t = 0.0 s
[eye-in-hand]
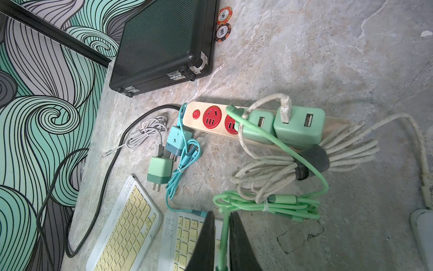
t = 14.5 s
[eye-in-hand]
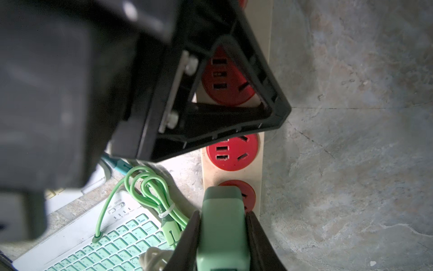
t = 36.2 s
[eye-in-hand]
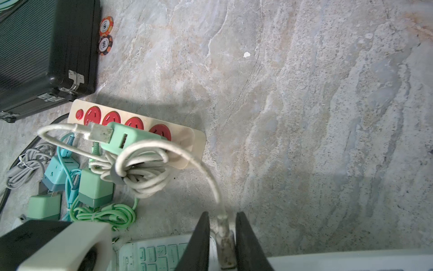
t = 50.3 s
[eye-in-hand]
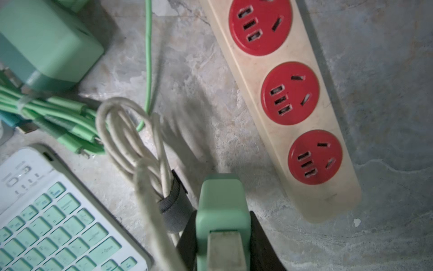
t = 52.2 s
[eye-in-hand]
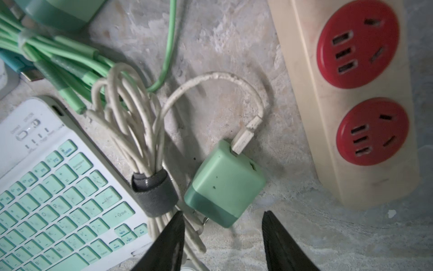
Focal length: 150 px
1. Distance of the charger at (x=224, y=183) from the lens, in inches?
Somewhere near 4.0 inches.
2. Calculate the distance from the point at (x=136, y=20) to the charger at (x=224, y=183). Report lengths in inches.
Around 4.6 inches.
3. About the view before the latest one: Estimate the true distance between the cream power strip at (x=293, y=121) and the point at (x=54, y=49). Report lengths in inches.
Straight line: 6.1 inches.
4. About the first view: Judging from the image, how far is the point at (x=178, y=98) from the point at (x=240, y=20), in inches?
It's about 7.8 inches.
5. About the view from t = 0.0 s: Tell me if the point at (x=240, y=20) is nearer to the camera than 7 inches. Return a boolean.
False
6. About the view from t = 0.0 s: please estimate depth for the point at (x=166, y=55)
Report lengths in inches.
Maybe 11.8 inches.
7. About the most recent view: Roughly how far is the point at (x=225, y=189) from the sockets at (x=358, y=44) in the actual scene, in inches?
Roughly 4.1 inches.
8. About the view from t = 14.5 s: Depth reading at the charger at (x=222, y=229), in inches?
Somewhere near 3.0 inches.
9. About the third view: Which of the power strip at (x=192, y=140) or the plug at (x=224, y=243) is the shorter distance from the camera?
The plug.
